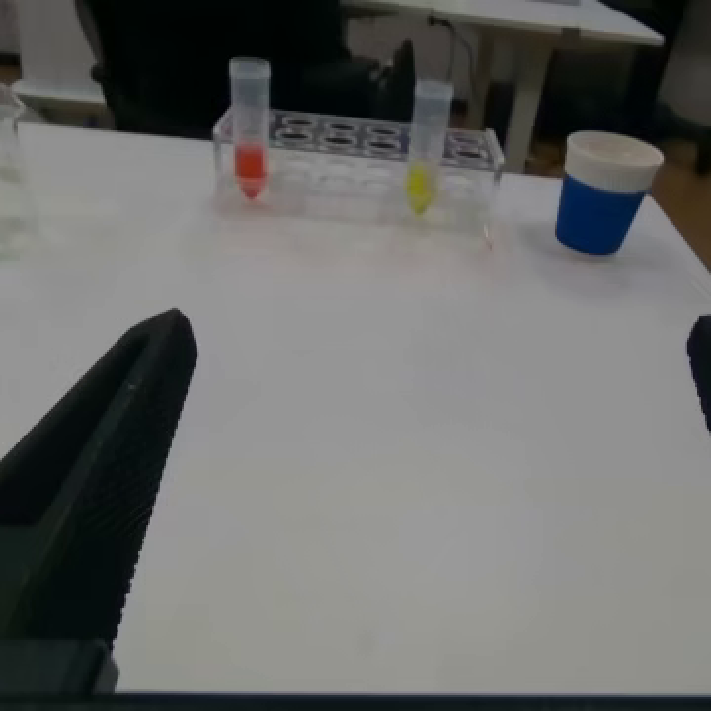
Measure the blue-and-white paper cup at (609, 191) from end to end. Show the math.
True span ≈ 9.9 cm
Edge pixels: (602, 253), (617, 135)
Span in the image = sqrt((617 - 602)^2 + (253 - 135)^2) = 119 px
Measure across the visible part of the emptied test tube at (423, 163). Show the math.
True span ≈ 11.1 cm
Edge pixels: (417, 214), (435, 81)
Span in the image = sqrt((435 - 417)^2 + (214 - 81)^2) = 134 px
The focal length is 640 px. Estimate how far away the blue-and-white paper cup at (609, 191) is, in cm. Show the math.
Depth = focal length * true span / span in the image = 640 * 9.9 / 119 = 53.2 cm
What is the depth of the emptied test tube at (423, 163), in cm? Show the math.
Depth = focal length * true span / span in the image = 640 * 11.1 / 134 = 53.0 cm
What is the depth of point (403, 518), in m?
0.319
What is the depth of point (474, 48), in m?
3.283
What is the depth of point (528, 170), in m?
2.790
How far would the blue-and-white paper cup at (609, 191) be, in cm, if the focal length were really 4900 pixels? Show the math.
Depth = focal length * true span / span in the image = 4900 * 9.9 / 119 = 407.6 cm
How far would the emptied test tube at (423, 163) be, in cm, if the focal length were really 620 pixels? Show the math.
Depth = focal length * true span / span in the image = 620 * 11.1 / 134 = 51.4 cm
